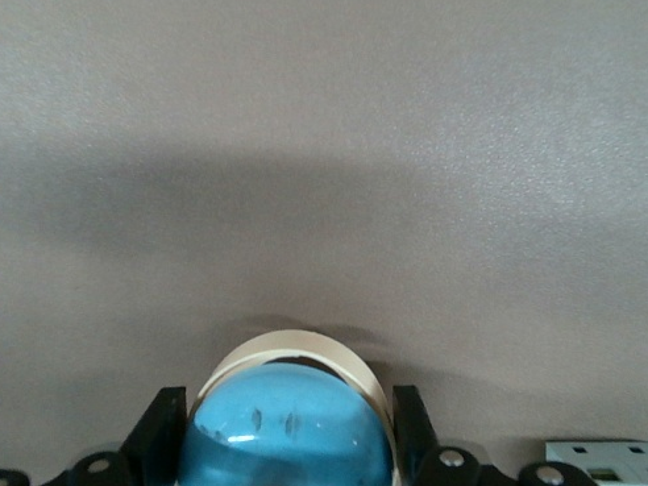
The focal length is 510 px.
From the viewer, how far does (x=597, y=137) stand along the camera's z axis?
0.160 meters

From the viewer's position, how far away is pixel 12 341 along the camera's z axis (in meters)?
0.182

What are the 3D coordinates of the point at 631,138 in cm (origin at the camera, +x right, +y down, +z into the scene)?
(9.7, -3.3, 15.9)

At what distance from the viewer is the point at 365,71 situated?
0.530 feet

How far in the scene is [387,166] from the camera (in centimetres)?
16.5

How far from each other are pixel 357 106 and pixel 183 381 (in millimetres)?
111

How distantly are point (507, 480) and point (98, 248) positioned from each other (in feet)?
0.469

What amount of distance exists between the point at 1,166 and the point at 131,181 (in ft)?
0.153

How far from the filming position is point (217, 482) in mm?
127

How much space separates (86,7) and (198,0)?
3.8 centimetres

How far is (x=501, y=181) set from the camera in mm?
163

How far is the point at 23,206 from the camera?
17.5 centimetres

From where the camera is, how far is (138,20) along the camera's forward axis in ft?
0.539

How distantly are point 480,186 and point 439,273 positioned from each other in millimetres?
31

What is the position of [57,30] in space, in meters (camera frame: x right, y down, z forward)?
(-0.090, -0.071, 0.167)

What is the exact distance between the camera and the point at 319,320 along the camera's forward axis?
0.173m

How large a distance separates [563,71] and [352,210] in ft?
0.260

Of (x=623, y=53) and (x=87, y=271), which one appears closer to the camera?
(x=623, y=53)

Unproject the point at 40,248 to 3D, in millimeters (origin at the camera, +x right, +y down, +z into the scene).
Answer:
(-99, 2, 177)
